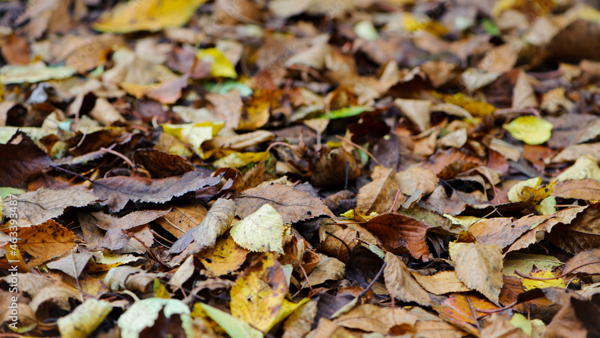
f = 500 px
> How wide is the small stick at <360, 148> where the fingers would close on it?
0.002 meters
> Say which is more distant from the camera: the yellow leaf at <260, 293> or the small stick at <360, 148>.
The small stick
> What is the depth value of the brown leaf at <148, 188>?
0.300 meters
